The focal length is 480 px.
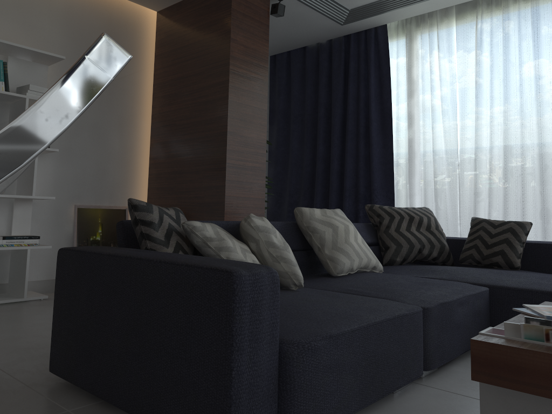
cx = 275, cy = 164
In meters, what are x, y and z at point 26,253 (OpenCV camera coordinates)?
(-1.77, 0.63, 3.38)

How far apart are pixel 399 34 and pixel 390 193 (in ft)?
5.18

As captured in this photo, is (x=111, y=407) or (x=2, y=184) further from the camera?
(x=111, y=407)

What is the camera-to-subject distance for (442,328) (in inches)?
79.1

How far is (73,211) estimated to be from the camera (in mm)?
3949

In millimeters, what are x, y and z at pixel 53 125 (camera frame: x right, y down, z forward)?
(-85, -15, 182)

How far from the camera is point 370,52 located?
4808 millimetres

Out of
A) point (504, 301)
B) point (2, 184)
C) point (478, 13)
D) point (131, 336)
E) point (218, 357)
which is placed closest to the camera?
point (2, 184)

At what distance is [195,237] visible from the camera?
6.10 feet

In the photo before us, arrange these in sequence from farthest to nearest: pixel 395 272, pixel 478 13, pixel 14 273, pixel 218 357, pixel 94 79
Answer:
1. pixel 478 13
2. pixel 14 273
3. pixel 395 272
4. pixel 218 357
5. pixel 94 79

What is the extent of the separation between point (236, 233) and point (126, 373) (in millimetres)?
1016

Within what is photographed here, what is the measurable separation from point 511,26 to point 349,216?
224 centimetres

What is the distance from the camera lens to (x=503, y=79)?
157 inches

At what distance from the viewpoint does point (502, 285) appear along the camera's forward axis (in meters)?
2.51

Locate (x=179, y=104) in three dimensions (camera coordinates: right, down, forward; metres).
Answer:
(-0.85, -0.52, 4.16)

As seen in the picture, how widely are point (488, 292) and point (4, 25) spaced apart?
12.4ft

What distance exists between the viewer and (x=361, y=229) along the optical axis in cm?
338

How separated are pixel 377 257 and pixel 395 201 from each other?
4.31 feet

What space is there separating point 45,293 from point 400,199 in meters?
3.18

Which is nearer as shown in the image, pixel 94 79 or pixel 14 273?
pixel 94 79

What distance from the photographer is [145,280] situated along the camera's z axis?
1.45 metres

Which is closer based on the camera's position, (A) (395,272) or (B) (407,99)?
(A) (395,272)

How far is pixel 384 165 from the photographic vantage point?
183 inches
